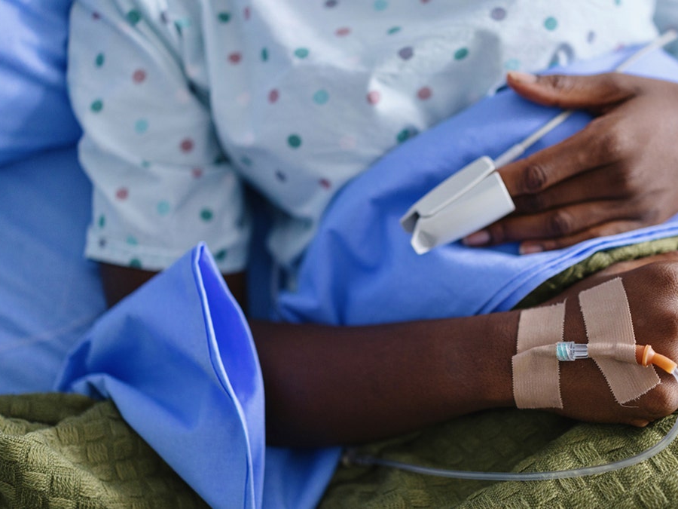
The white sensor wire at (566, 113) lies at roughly 0.478 m from the camera.
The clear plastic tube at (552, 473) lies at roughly 0.395 m from the camera.
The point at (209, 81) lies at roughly 0.497 m from the camera.
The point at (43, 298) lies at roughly 0.532 m from the camera.
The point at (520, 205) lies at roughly 0.472 m from the camera.
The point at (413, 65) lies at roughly 0.480 m from the camera.
